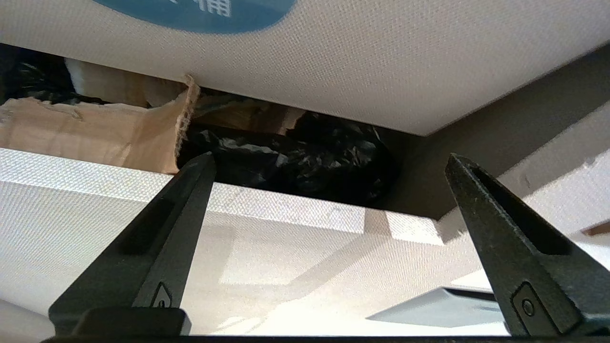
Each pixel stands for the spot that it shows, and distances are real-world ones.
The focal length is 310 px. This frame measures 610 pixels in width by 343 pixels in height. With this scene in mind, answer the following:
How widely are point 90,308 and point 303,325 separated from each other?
372 millimetres

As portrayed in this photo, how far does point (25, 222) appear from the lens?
0.153 meters

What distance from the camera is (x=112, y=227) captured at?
157 mm

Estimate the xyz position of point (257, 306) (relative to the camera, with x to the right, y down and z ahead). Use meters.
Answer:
(-0.047, 0.131, 0.309)

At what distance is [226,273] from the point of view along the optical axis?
22.3 centimetres

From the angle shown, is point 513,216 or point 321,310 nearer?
point 513,216

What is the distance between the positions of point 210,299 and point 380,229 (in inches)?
7.79

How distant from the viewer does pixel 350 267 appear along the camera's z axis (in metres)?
0.205

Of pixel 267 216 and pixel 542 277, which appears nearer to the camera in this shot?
pixel 542 277

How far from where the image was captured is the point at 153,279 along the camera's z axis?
73 millimetres

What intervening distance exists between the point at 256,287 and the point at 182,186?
0.172 meters

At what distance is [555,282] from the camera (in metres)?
0.068

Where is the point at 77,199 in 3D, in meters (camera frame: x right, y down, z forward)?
(-0.099, 0.011, 0.135)

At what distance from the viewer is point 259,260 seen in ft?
0.642

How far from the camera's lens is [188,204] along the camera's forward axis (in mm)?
97

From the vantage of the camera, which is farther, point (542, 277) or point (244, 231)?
point (244, 231)

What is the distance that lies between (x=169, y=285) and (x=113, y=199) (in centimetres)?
7.2

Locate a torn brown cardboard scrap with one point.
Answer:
[95,131]
